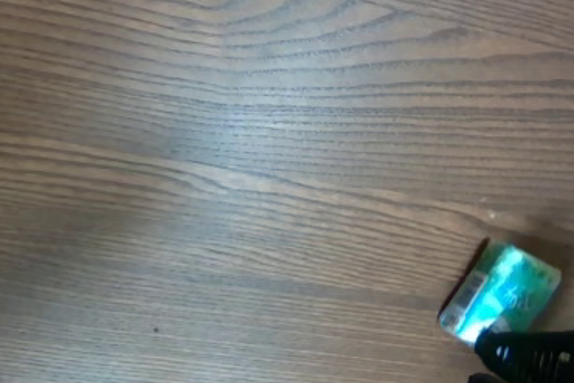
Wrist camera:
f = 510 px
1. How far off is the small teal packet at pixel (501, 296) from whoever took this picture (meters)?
0.357 m.
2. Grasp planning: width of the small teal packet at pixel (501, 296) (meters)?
0.057 m.
